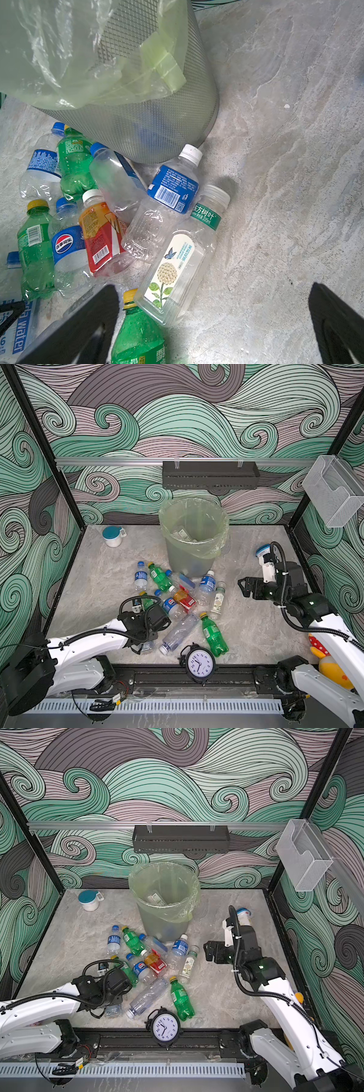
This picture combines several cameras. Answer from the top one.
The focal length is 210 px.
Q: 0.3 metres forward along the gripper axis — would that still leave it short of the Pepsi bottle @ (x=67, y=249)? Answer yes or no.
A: No.
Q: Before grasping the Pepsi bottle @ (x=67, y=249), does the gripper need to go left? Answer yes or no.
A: Yes.
